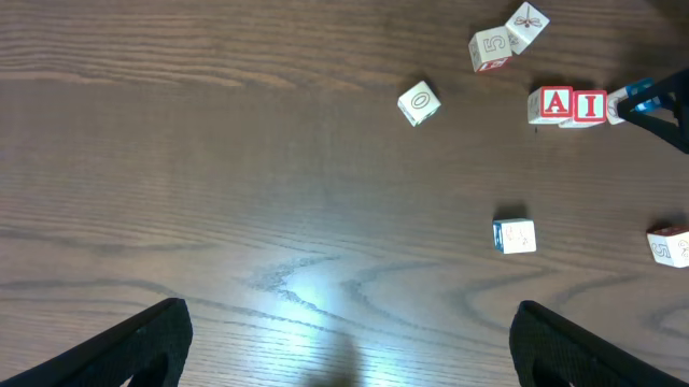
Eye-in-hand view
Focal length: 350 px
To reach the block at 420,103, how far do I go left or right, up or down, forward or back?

7.2 centimeters right / 0.1 centimeters up / 27.6 centimeters forward

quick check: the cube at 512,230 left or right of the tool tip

Right

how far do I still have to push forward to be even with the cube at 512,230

Approx. 21.5 centimeters

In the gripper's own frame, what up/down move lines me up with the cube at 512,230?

10.7 centimeters down

